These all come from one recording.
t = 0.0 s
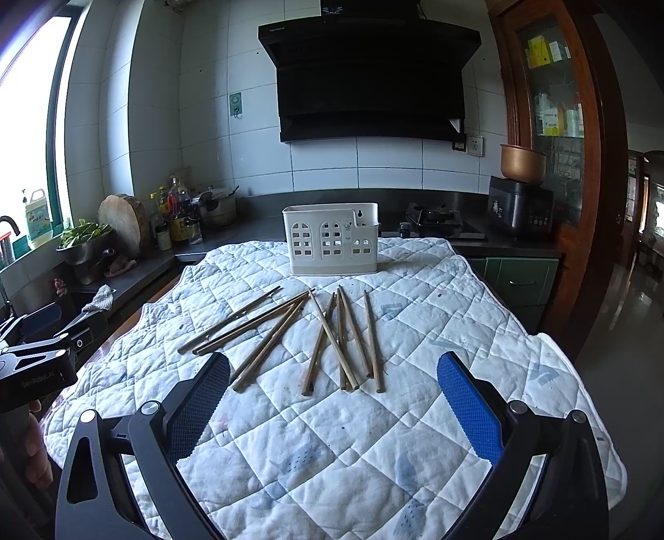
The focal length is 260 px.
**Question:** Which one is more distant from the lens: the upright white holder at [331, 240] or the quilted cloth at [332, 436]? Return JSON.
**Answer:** {"result": "upright white holder"}

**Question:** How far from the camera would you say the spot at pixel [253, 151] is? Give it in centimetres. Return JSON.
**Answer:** {"result_cm": 115.6}

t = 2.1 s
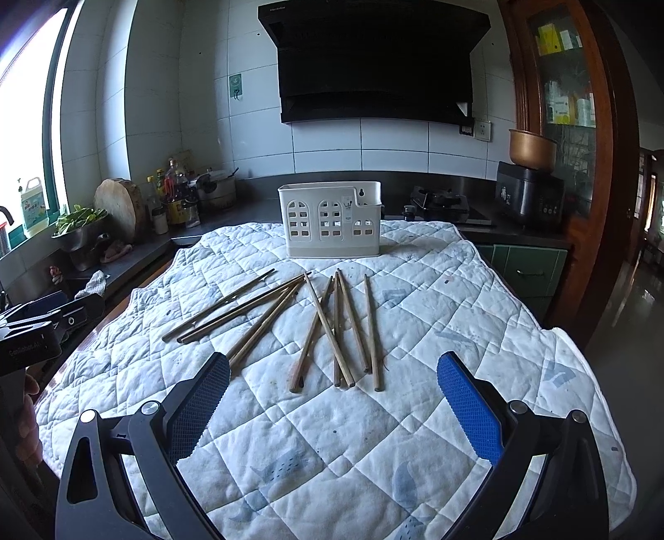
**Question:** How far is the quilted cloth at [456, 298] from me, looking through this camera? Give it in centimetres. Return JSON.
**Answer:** {"result_cm": 36.4}

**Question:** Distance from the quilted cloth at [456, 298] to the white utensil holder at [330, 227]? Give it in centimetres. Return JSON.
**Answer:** {"result_cm": 26.1}

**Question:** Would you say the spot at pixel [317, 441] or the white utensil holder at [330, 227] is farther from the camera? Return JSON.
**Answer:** {"result": "white utensil holder at [330, 227]"}

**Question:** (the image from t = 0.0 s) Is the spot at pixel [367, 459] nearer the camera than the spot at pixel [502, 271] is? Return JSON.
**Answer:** {"result": true}

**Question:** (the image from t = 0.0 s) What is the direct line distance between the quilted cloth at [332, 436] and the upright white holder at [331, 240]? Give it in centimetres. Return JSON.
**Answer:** {"result_cm": 37.9}

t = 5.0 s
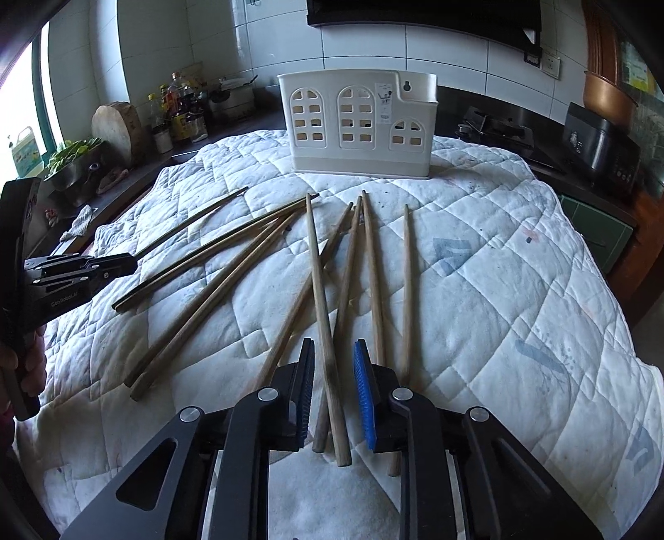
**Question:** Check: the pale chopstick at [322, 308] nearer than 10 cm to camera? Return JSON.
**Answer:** {"result": false}

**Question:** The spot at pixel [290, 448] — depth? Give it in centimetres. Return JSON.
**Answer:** {"result_cm": 6.6}

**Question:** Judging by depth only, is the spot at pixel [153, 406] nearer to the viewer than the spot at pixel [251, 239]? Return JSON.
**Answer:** {"result": true}

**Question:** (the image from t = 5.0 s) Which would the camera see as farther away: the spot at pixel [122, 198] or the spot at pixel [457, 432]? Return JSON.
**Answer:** {"result": "spot at pixel [122, 198]"}

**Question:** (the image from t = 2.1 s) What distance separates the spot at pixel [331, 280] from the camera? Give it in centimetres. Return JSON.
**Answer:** {"result_cm": 42.7}

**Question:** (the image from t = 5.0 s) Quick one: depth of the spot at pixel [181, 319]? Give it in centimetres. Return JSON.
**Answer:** {"result_cm": 16.8}

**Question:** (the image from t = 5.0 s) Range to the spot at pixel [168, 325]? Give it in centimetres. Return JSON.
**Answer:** {"result_cm": 17.0}

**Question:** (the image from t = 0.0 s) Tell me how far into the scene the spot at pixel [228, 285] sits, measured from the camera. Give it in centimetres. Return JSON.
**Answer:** {"result_cm": 53.5}

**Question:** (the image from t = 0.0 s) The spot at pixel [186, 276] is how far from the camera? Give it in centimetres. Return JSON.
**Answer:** {"result_cm": 58.4}

